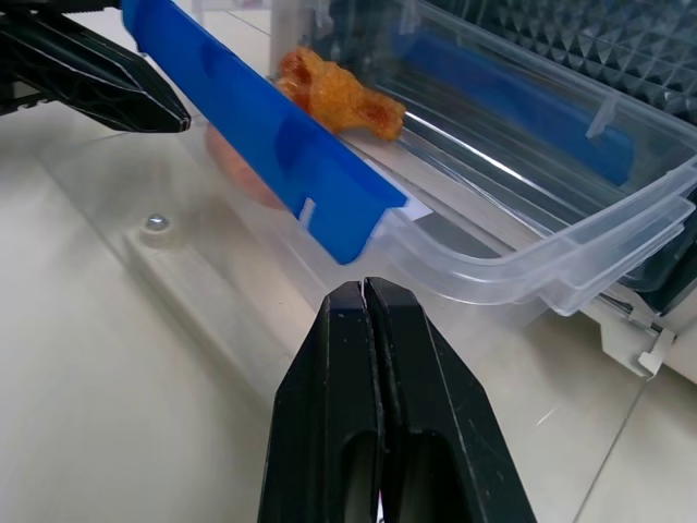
Depth of the point at x=119, y=214 from the viewer? In millimetres, please. Return JSON. -> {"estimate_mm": 235}
Where along the depth axis is the point at x=162, y=286, counting from the camera? In millimetres, please. Return JSON. -> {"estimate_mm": 203}
please estimate depth for the point at x=681, y=462
In millimetres, please. Return JSON. -> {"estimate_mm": 172}
Assess if the point at x=102, y=226 is at a larger distance from the camera than the point at x=64, y=26. Return JSON. -> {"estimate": true}
